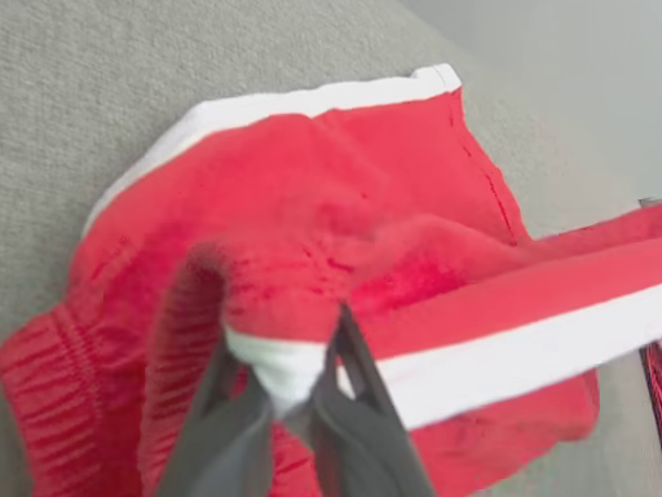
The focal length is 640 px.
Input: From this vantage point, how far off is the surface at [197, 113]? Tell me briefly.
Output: I'd say 8.3 inches.
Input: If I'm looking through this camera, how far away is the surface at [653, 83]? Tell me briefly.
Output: It's about 35.4 inches away.
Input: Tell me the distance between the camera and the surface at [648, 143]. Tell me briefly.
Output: Depth: 41.2 inches.
